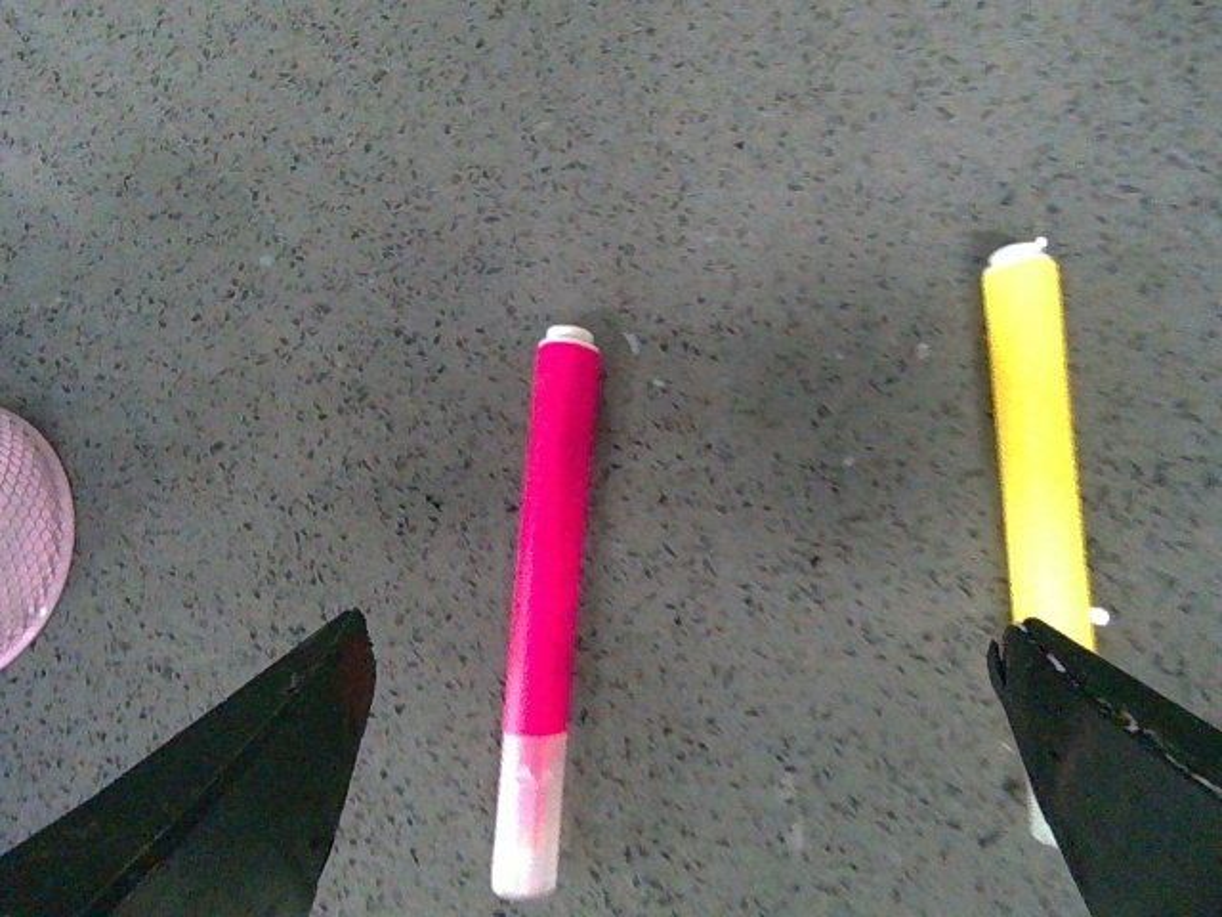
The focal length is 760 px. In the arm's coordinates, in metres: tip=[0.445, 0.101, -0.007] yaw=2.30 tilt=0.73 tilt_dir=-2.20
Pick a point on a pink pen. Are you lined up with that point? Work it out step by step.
Pink pen: pixel (566, 362)
Spot straight below the gripper: (705, 629)
Gap right in the image: about -0.032 m
Gap up in the image: about 0.062 m
Image right, in the arm's axes = (cos(yaw), sin(yaw)) = (cos(2.30), sin(2.30)) = (-0.666, 0.746)
Image up, in the arm's axes = (-sin(yaw), cos(yaw)) = (-0.746, -0.666)
Move = gap right * image right + gap up * image up = -0.032 * (-0.666, 0.746) + 0.062 * (-0.746, -0.666) = (-0.025, -0.065) m
Goal = tip + move = (0.445, 0.101) + (-0.025, -0.065) = (0.420, 0.036) m
Distance to move = sqrt((-0.025)^2 + (-0.065)^2) = 0.070 m
Lined up (within 0.02 m)? 0.070 >= 0.02, so no
